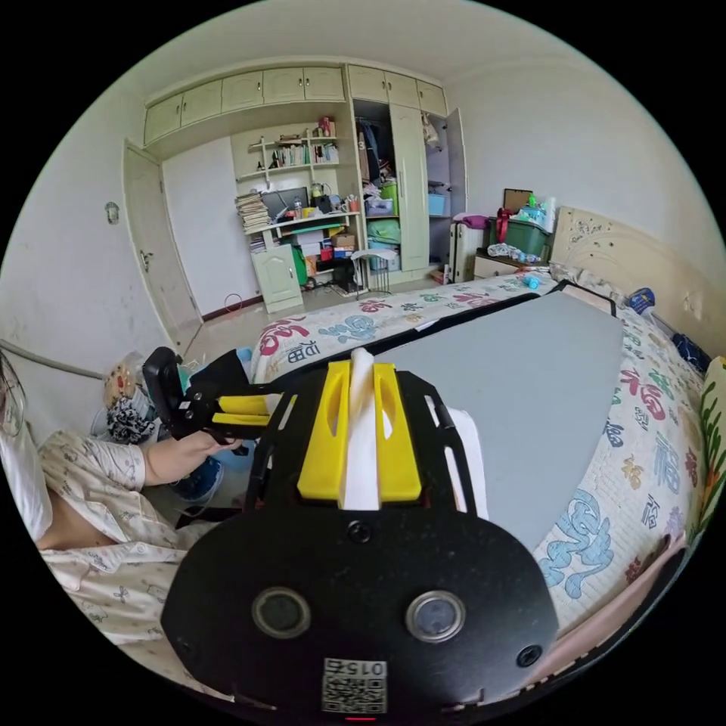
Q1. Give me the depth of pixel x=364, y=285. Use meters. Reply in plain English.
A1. Looking through the camera, pixel x=364, y=285 is about 2.92 m away.

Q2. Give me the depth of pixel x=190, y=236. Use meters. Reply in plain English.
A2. Looking through the camera, pixel x=190, y=236 is about 2.21 m away.

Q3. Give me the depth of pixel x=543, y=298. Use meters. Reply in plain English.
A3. Looking through the camera, pixel x=543, y=298 is about 0.96 m away.

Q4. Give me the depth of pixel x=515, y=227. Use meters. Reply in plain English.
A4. Looking through the camera, pixel x=515, y=227 is about 1.70 m away.

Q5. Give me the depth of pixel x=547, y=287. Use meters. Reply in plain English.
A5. Looking through the camera, pixel x=547, y=287 is about 1.17 m away.

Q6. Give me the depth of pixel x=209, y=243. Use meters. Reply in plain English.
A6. Looking through the camera, pixel x=209, y=243 is about 2.41 m away.

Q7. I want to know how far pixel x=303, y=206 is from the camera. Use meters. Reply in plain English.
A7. The distance between the lens and pixel x=303, y=206 is 2.44 m.

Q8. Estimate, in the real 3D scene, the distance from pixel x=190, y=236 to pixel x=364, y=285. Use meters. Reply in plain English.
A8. A string stretched from pixel x=190, y=236 to pixel x=364, y=285 would measure 2.84 m.

